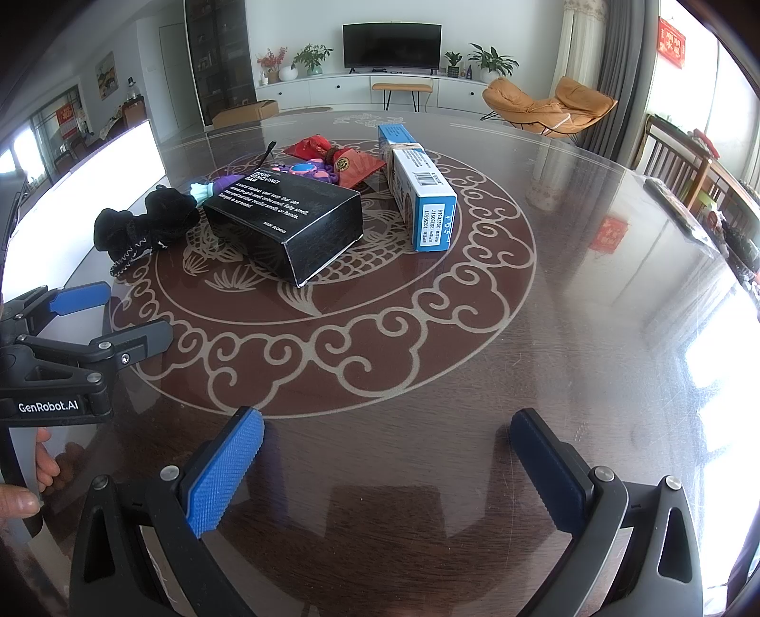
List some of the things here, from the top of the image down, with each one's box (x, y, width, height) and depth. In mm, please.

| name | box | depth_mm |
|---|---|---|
| white tv cabinet | [256, 73, 235, 44] | 2042 |
| orange lounge chair | [483, 76, 135, 62] | 1135 |
| wooden bench | [372, 83, 61, 29] | 1831 |
| cardboard box | [212, 100, 67, 29] | 1970 |
| cardboard box | [378, 125, 78, 126] | 145 |
| red fabric pouch | [284, 135, 101, 53] | 216 |
| black box | [203, 169, 159, 118] | 136 |

